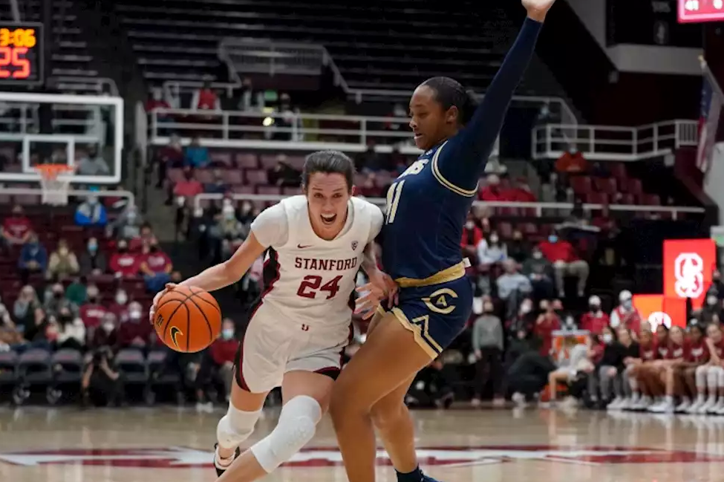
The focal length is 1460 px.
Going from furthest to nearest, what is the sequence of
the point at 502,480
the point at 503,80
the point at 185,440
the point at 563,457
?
1. the point at 185,440
2. the point at 563,457
3. the point at 502,480
4. the point at 503,80

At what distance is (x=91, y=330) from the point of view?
19972 mm

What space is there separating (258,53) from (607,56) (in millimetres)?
7570

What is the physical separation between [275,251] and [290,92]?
81.9 feet

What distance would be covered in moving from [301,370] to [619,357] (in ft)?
46.8

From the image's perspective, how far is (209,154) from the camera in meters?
26.6

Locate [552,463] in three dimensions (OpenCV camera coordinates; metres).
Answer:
(1.32, 1.54, 10.08)

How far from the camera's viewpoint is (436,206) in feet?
19.1

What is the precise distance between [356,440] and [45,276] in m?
15.7

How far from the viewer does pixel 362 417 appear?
226 inches

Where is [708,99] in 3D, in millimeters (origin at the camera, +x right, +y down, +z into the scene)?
(6462, -2630, 27172)

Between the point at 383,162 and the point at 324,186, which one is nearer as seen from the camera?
the point at 324,186

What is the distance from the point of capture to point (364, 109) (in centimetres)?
2947

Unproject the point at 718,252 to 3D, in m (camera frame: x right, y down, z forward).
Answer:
(5.63, 0.19, 22.98)

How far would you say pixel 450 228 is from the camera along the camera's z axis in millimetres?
5860

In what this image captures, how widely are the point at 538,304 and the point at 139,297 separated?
6.08 metres

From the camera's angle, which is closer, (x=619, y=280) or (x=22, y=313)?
(x=22, y=313)

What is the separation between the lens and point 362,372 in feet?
18.7

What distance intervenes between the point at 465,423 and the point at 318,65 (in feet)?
53.4

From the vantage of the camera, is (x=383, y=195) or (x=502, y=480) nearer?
(x=502, y=480)

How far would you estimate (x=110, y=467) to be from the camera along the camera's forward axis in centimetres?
978

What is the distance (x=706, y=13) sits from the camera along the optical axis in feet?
84.0

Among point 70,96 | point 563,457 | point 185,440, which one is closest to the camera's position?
point 563,457
